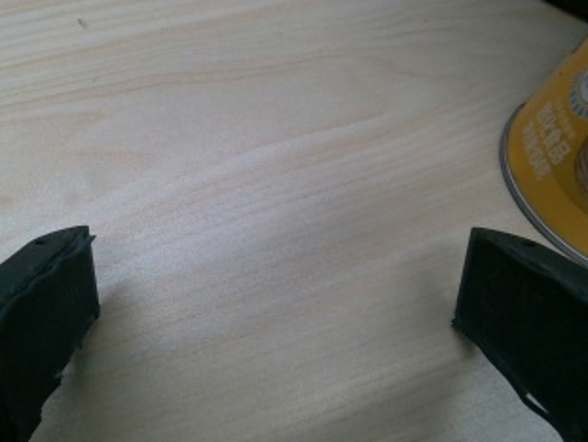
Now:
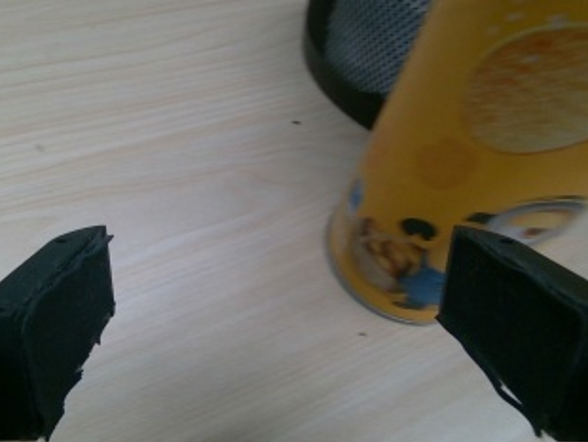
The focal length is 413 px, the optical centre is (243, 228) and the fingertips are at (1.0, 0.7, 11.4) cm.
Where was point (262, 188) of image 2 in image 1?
[398, 82]
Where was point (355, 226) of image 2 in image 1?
out of view
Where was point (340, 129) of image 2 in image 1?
[508, 4]
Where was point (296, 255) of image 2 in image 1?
[458, 176]
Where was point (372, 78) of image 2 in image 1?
out of view
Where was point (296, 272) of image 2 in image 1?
[459, 202]
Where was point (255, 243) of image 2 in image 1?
[394, 157]
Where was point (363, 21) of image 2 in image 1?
out of view
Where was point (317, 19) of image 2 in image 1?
out of view
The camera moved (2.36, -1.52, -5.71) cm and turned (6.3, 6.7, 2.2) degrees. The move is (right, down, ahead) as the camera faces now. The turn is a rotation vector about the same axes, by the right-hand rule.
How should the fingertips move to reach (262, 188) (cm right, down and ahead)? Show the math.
Same point in image 1: (398, 82)
Lens distortion: small
Corrected for the turn = (398, 82) rotated by (-6.3, -6.7, -2.2) degrees = (337, 131)
Parallax in x = 337 - 262 = 75 px
Pixels from centre = 337 - 243 = 94 px
Depth = (focal length · move right - pixels from centre · move ahead) / parallax = (413 · 2.36 - 94 · (-5.71)) / 75 = (974.68 - (-536.74)) / 75 = 1511.42 / 75 = 20.2 cm
Right of the camera = (x - centre x) · depth / focal length = (262 - 243) · 20.2 / 413 = 0.9 cm
Down from the camera = (y - centre y) · depth / focal length = (188 - 228) · 20.2 / 413 = -2.0 cm
From the fingertips = (right, down, depth) - fingertips = (0.9, -2.0, 20.2) - (1.0, 0.7, 11.4) = (-0.1, -2.7, 8.8) cm
Is that point where the fingertips would close? no
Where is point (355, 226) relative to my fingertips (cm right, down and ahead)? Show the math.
Same point in image 1: out of view, so can't triangulate
Depth by eye ≈ 15.5 cm
Right of the camera = (x - centre x) · depth / focal length = (355 - 243) · 15.5 / 413 = 4.2 cm
Down from the camera = (y - centre y) · depth / focal length = (226 - 228) · 15.5 / 413 = -0.1 cm
From the fingertips = (right, down, depth) - fingertips = (4.2, -0.1, 15.5) - (1.0, 0.7, 11.4) = (3.2, -0.8, 4.1) cm
Is that point where the fingertips would close? no
